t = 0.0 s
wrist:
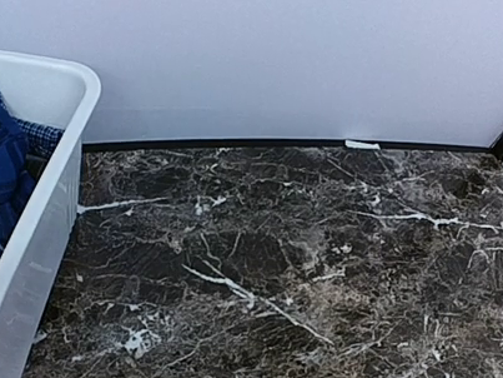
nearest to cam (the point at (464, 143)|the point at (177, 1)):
point at (177, 1)
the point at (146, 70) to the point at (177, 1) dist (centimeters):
9.1
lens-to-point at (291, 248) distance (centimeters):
47.2
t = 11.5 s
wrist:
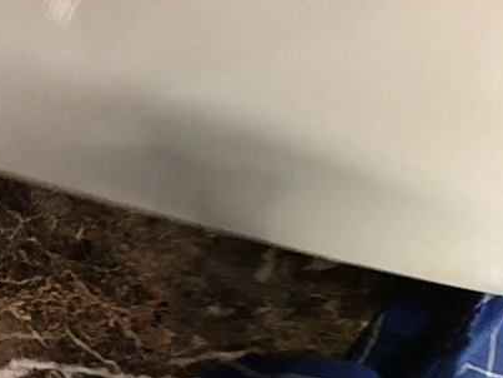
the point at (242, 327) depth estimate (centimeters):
17.5
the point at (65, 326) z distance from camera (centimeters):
14.7
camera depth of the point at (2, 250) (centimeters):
14.3
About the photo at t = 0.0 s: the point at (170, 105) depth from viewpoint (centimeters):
52.3
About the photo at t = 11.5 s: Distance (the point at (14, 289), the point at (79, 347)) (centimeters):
3.3
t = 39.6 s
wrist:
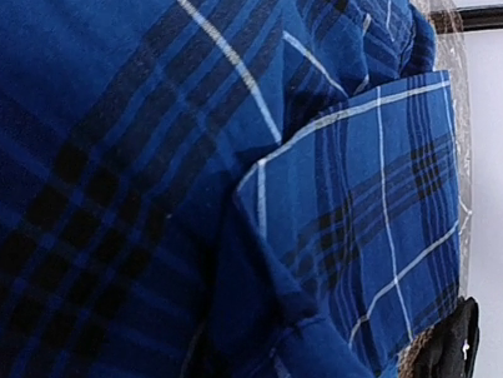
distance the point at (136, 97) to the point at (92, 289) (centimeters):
4.1
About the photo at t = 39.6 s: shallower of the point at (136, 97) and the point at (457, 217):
point at (136, 97)
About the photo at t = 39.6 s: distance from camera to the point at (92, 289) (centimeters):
8.4
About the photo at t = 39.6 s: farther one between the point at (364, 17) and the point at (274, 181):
point at (364, 17)
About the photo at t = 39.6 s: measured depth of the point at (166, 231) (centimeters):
9.8
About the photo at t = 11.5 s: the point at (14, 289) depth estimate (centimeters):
14.2
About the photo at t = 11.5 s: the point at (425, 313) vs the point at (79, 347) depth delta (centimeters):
6.3
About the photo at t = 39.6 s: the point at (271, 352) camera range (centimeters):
8.9
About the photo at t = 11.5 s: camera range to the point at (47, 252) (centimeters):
15.0
